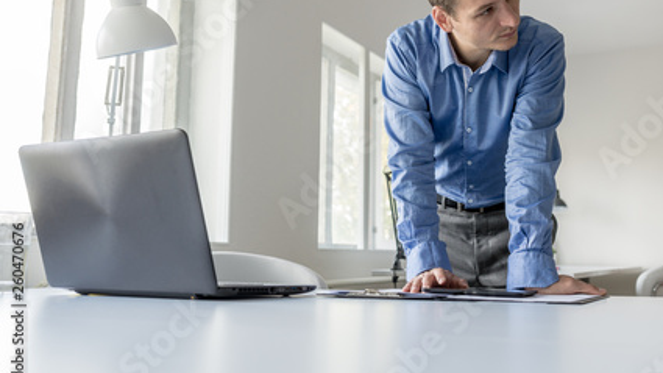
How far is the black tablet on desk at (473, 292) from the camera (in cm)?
100.4
